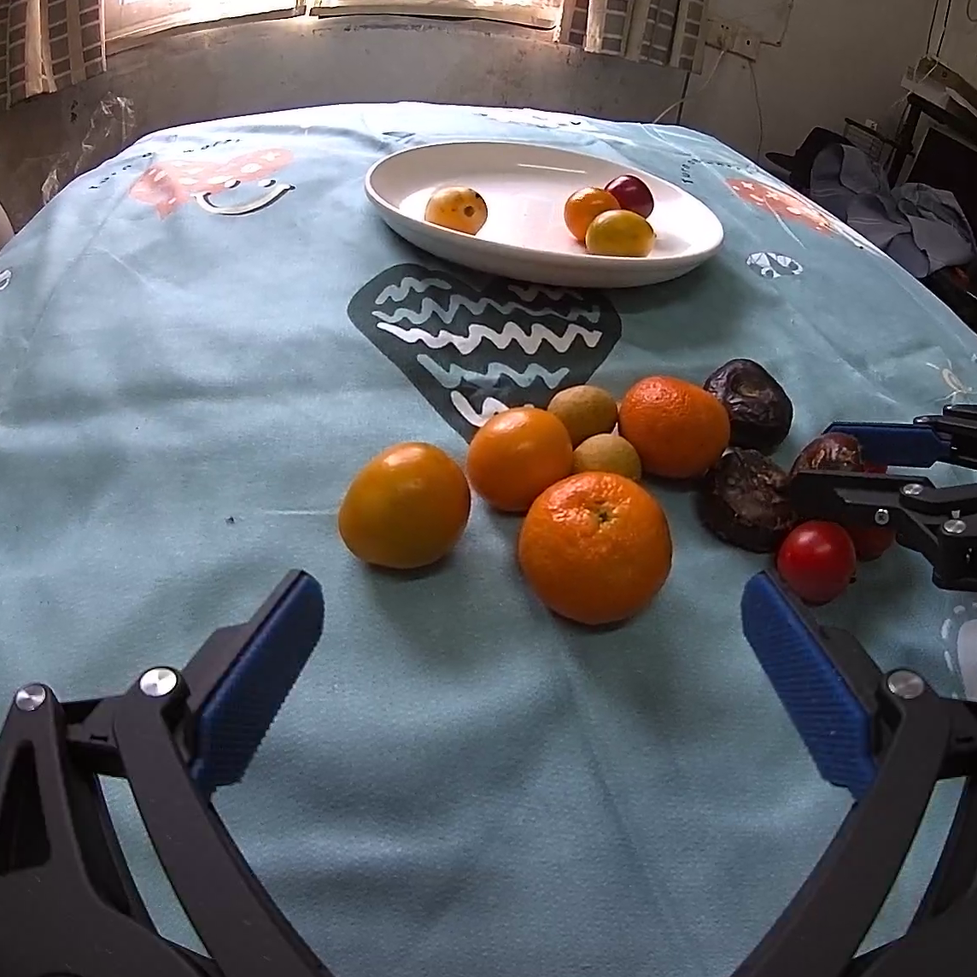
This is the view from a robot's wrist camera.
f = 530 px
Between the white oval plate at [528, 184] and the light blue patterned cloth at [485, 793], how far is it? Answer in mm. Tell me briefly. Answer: 422 mm
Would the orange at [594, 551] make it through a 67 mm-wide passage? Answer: Yes.
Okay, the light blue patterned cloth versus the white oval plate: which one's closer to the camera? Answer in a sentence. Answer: The light blue patterned cloth is nearer the lens.
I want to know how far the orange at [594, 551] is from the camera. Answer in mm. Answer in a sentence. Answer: That's 138 mm.
